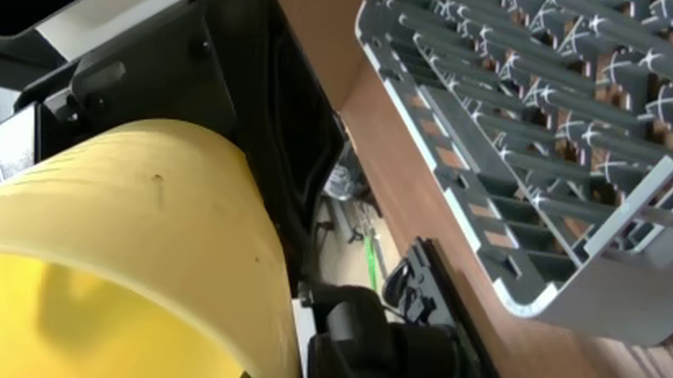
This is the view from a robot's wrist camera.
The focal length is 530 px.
Q: i need the depth for point (295,254)
(Unit: inches)
A: 5.0
Q: Given 8 inches, is point (103,13) nearer the camera than that? Answer yes or no.
A: yes
Q: what depth is point (356,121) at
(Unit: inches)
A: 34.0
Q: From where the camera stands, is point (665,244) or point (33,67) closer?
A: point (33,67)
Q: Point (172,67) further away than point (464,310)? Answer yes or no.
A: no
Q: Give the 3D distance separating point (33,67) and point (103,13). (Unit: inches)
A: 3.9
